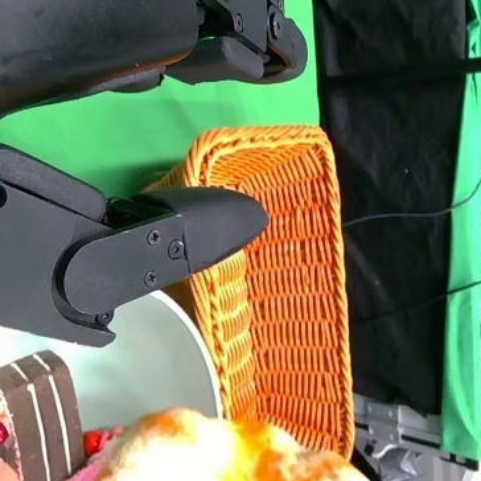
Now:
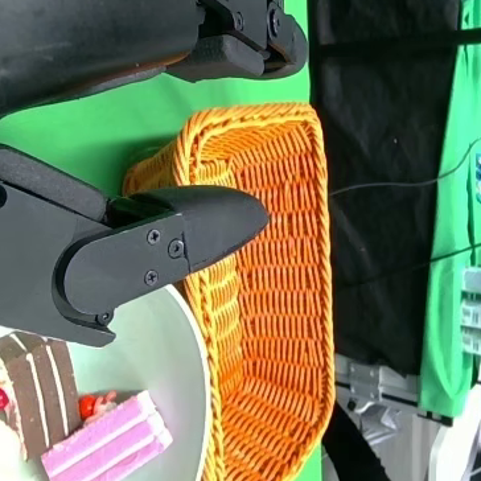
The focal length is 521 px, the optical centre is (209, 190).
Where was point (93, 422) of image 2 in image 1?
[98, 459]
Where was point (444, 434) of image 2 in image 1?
[470, 478]
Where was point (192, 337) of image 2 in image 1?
[203, 365]
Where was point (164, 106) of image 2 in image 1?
[173, 130]
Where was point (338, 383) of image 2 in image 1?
[356, 423]
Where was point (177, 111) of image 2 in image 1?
[186, 136]
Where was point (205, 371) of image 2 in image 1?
[217, 400]
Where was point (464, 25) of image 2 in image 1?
[471, 54]
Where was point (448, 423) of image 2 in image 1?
[473, 467]
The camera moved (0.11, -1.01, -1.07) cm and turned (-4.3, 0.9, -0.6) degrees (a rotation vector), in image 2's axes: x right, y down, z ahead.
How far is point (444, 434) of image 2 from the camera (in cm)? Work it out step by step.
Same point in image 1: (470, 478)
Lens distortion: too large to triangulate
Depth by eye: about 98.3 cm
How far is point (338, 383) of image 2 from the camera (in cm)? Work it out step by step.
Same point in image 1: (356, 423)
Lens distortion: small
With the camera's turn undone = (356, 423) rotated by (4.3, -0.9, 0.6) degrees = (341, 378)
Disparity in y = 378 - 383 = -5 px, too small to triangulate
Depth by eye: about 102.9 cm
